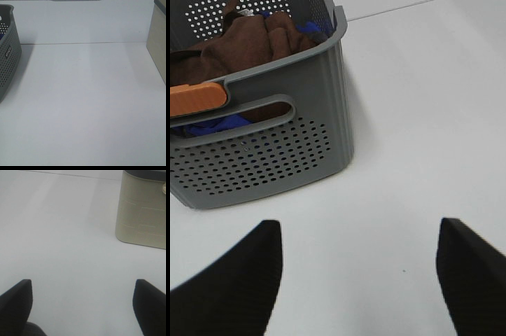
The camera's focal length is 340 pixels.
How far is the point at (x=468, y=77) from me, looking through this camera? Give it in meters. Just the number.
0.537
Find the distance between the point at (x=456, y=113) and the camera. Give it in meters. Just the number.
0.493
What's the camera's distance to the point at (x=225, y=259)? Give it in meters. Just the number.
0.092
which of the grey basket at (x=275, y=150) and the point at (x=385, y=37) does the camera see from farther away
point at (x=385, y=37)
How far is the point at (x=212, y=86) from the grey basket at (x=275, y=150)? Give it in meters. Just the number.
0.108
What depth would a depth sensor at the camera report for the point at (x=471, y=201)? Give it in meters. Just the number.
0.401
